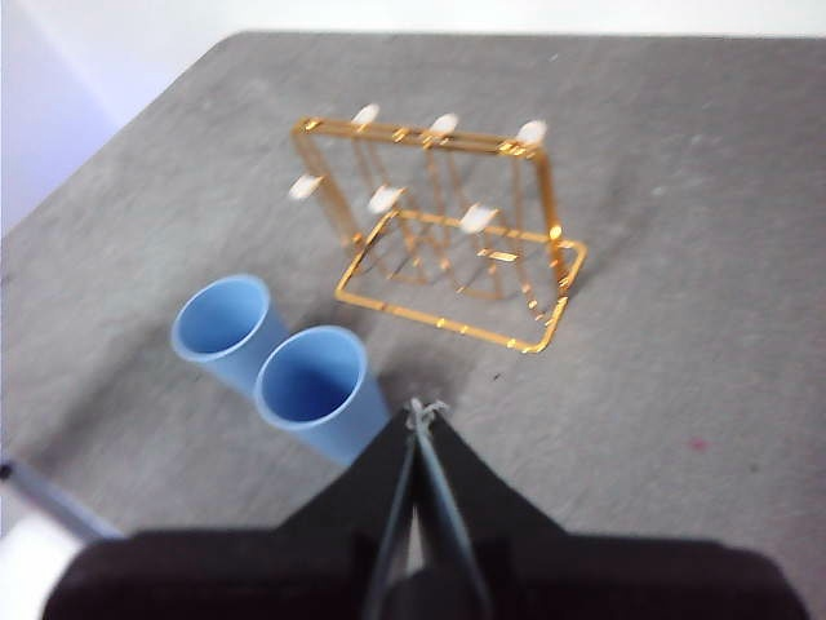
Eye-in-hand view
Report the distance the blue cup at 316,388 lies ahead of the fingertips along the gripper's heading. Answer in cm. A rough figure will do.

32

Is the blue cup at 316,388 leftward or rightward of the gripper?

left

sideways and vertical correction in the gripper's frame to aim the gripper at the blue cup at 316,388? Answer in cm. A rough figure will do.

9 left and 16 down

